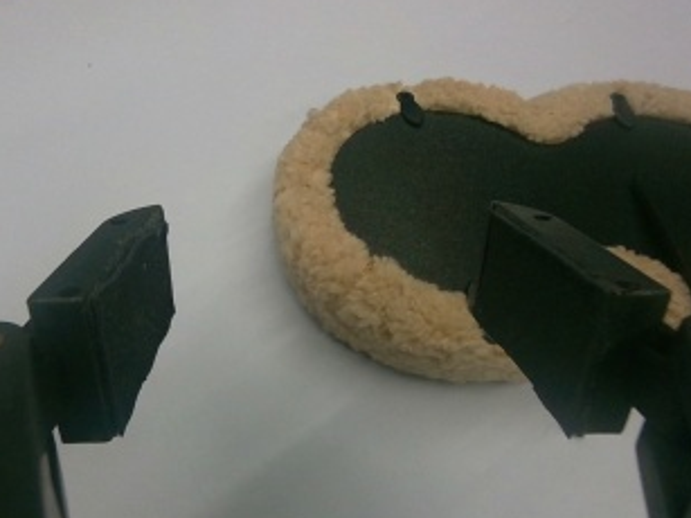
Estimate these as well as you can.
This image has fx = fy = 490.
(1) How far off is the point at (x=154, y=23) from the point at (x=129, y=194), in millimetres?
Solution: approximately 142 millimetres
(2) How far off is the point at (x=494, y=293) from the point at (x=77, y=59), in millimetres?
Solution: approximately 254 millimetres
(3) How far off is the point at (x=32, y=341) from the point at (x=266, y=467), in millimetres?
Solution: approximately 87 millimetres
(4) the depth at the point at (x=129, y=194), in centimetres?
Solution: approximately 19.5 centimetres
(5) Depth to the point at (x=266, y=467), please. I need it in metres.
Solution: approximately 0.138 metres
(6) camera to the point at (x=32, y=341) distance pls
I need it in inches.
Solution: approximately 2.7 inches
